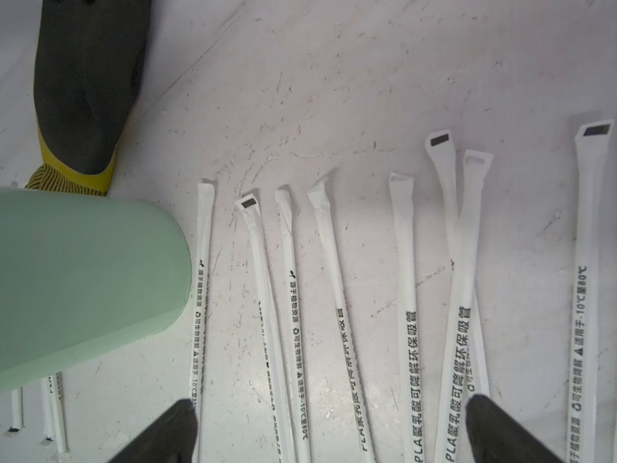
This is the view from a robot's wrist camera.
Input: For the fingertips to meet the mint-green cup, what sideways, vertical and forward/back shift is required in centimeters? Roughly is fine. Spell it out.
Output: thirteen centimetres to the left; one centimetre up; six centimetres forward
